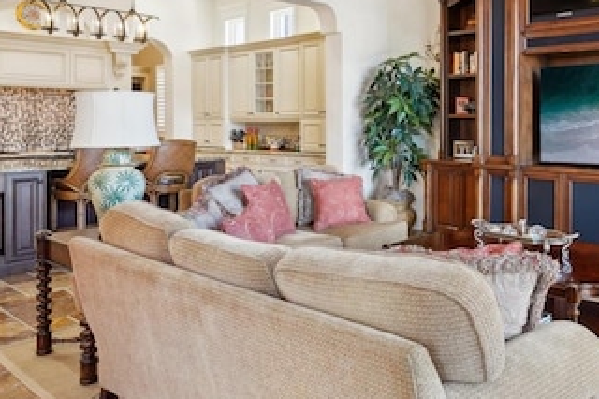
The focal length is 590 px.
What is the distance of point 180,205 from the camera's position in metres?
6.57

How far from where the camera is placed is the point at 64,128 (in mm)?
9033

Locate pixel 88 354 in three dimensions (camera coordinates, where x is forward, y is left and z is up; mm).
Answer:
(3200, 968, -719)

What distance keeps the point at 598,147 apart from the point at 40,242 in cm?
413

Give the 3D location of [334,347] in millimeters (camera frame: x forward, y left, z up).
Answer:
(1516, -94, -357)

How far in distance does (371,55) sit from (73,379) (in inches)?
183

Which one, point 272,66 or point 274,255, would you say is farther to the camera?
point 272,66

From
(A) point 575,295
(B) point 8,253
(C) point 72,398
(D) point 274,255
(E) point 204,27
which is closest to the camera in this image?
(D) point 274,255

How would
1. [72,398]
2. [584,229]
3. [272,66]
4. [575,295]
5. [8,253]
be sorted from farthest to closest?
[272,66], [8,253], [584,229], [72,398], [575,295]

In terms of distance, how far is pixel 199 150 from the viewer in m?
10.1

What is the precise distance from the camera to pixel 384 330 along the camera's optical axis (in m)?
1.50

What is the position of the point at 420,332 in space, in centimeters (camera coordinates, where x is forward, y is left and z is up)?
(145, -30, -32)

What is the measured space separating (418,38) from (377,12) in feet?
1.98

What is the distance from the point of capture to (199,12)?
10296 millimetres

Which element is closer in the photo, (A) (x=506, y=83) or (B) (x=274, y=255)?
(B) (x=274, y=255)

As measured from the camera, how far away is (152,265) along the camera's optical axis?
2293mm

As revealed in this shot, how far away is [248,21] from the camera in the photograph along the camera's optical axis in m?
9.68

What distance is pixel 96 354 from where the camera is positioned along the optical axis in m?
3.26

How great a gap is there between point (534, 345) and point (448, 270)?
0.42 m

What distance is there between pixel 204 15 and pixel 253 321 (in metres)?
9.39

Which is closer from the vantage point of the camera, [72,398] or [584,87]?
[72,398]

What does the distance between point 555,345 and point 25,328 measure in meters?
3.45

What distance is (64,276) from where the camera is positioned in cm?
552
